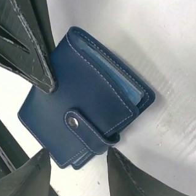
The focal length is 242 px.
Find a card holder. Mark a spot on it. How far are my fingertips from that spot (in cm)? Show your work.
Where the fingertips would meet: pixel (79, 150), depth ~ 14.9 cm
Card holder: pixel (87, 97), depth ~ 17.6 cm
Ahead = object depth - fingertip depth = 17.6 - 14.9 = 2.7 cm
Right of the fingertips ~ 0.5 cm
Down from the fingertips ~ -3.5 cm
Distance = sqrt(ahead**2 + right**2 + down**2) = sqrt(2.7**2 + 0.5**2 + (-3.5)**2) = 4.4 cm
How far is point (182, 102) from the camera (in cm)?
18.4
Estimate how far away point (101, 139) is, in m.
0.174
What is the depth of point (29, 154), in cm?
25.8
